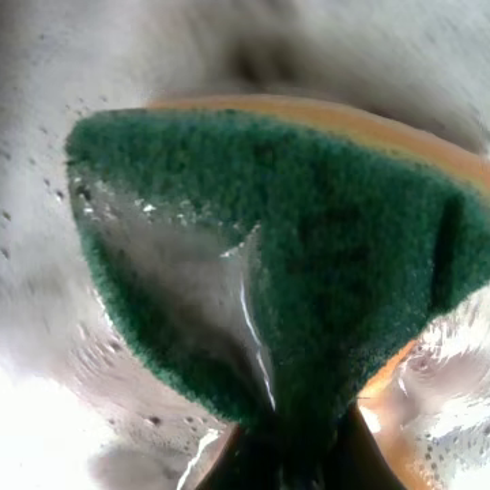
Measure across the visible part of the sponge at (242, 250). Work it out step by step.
Real size ~ 6.8 cm
Edge pixels: (133, 349), (389, 120)
Apparent size = sqrt((389 - 133)**2 + (349 - 120)**2) = 343 px
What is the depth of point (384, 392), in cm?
10.3
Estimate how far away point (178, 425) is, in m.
0.10
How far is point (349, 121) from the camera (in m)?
0.08
